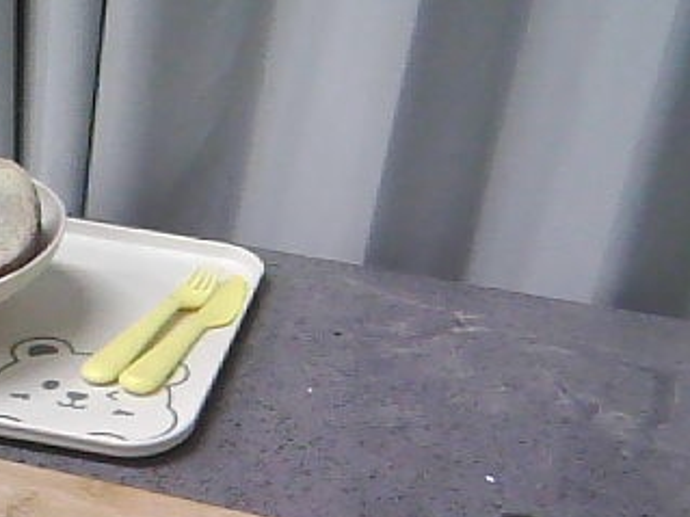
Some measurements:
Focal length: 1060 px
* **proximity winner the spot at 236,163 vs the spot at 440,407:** the spot at 440,407
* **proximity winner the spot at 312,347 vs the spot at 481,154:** the spot at 312,347
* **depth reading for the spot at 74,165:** 79.5cm
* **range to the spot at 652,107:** 72.3cm
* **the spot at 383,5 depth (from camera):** 73.0cm
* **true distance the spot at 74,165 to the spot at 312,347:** 26.3cm
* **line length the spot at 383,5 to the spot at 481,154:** 12.9cm
